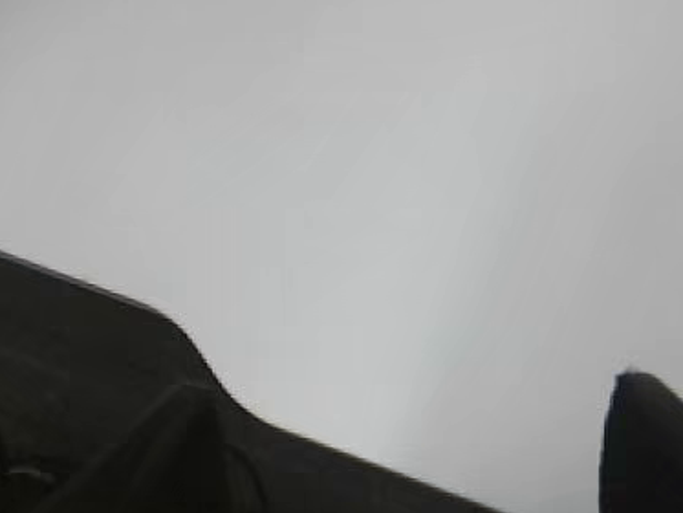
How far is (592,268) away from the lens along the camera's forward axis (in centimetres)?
32.7

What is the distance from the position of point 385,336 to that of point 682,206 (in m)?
0.122

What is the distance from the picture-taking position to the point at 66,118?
37.5cm

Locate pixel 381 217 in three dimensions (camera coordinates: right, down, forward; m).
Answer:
(0.016, -0.015, 0.345)

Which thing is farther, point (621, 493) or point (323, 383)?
point (323, 383)

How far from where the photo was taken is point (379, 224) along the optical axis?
0.344 metres

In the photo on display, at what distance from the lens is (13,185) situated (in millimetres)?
367

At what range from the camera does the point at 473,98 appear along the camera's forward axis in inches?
14.06

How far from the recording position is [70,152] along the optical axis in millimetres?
369

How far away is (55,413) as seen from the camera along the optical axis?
1.202 m

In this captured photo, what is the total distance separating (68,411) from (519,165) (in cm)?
98.1

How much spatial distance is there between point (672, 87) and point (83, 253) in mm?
237

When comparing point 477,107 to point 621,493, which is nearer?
point 621,493

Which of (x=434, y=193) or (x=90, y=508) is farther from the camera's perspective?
(x=434, y=193)

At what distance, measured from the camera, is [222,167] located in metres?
0.360

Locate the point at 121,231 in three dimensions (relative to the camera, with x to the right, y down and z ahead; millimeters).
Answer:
(-84, -9, 356)

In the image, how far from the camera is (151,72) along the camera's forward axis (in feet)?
1.242

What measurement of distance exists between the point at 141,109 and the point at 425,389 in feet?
0.533

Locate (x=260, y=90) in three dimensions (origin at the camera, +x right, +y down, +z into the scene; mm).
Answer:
(-32, -67, 371)

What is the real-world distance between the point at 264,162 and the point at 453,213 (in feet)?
0.255

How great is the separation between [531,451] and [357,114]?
0.149 metres
